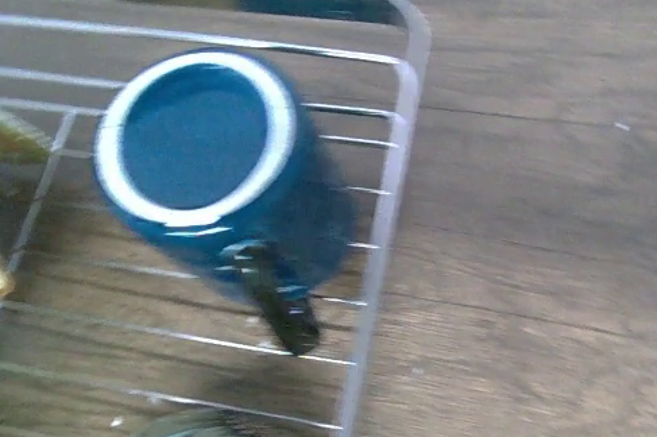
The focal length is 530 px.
The mug at column 213, row 165 less wide than 6cm?
(A) No
(B) Yes
(A)
Range to the dish rack at column 331, row 7?
(A) 20.8cm
(B) 31.7cm
(C) 13.6cm
(D) 8.9cm
(A)
Estimate the camera's range to the mug at column 213, row 165.
(A) 11.6cm
(B) 4.4cm
(C) 18.8cm
(D) 7.2cm
(C)
Need the mug at column 213, row 165's length.
(A) 11.4cm
(B) 6.3cm
(A)
